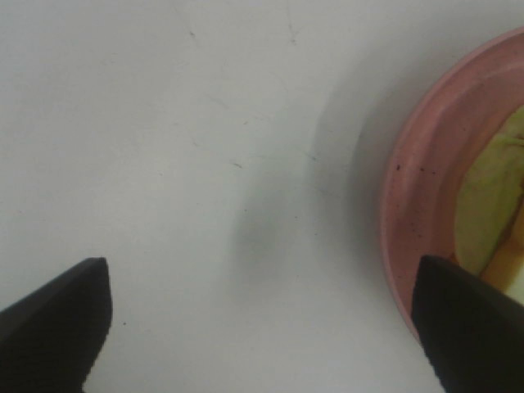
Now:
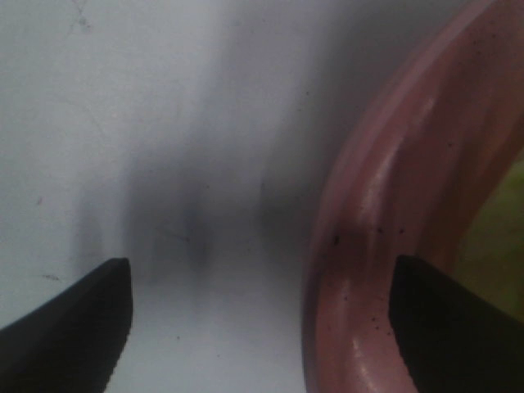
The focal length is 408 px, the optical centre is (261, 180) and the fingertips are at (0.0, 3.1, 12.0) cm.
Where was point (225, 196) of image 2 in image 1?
[339, 136]
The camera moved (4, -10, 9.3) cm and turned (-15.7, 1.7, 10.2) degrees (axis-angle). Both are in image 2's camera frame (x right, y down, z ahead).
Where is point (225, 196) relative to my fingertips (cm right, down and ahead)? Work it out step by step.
Same point in image 1: (339, 136)
Lens distortion: small
Corrected for the turn = (339, 136) rotated by (15.7, -1.7, -10.2) degrees = (312, 4)
Disparity in y = 4 - 196 = -192 px
Pixels from centre = 4 - 180 = -176 px
Depth = (focal length * move down - pixels from centre * move ahead) / disparity = (408 * (-10) - (-176) * 9.3) / (-192) = (-4080 - (-1636.8)) / (-192) = -2443.2 / (-192) = 12.7 cm
Right of the camera = (x - centre x) * depth / focal length = (225 - 261) * 12.7 / 408 = -1.1 cm
Down from the camera = (y - centre y) * depth / focal length = (196 - 180) * 12.7 / 408 = 0.5 cm
Offset = (right, down, depth) - fingertips = (-1.1, 0.5, 12.7) - (0.0, 3.1, 12.0) = (-1.1, -2.6, 0.7) cm
Would closing now pinch that exact spot? no
